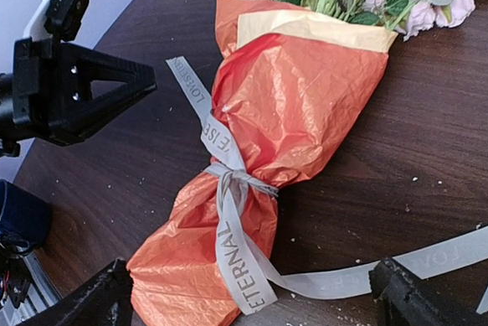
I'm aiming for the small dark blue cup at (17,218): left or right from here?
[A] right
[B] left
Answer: B
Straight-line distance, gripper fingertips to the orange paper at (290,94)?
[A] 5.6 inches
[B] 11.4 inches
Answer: A
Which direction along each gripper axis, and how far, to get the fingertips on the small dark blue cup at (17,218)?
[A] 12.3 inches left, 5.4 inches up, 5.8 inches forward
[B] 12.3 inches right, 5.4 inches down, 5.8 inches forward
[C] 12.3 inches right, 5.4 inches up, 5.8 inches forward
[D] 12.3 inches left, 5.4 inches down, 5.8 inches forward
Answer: D
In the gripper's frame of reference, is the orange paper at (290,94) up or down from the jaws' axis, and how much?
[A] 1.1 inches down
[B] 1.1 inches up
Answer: B
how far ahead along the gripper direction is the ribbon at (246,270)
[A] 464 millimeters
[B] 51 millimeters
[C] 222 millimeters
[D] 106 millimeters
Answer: B
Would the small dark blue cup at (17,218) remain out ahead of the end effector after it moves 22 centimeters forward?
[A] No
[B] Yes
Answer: A
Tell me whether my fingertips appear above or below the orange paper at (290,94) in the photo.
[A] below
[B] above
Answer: A
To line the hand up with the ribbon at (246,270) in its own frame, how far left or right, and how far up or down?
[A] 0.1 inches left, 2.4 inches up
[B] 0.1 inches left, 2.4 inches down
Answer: B
